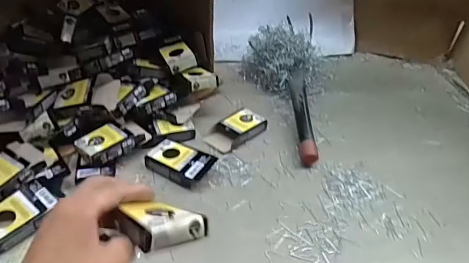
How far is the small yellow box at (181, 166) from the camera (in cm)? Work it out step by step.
Endpoints: (149, 150), (205, 173)
Real size ~ 8.8 cm
Size in pixels = sqrt((205 - 149)**2 + (173 - 150)**2) = 61 px
Focal length ~ 390 px
Distance = focal length * real size / size in pixels = 390 * 8.8 / 61 = 56.3 cm
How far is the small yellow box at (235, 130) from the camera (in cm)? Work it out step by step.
Endpoints: (210, 146), (260, 115)
Real size ~ 9.6 cm
Size in pixels = sqrt((260 - 210)**2 + (146 - 115)**2) = 59 px
Distance = focal length * real size / size in pixels = 390 * 9.6 / 59 = 63.5 cm
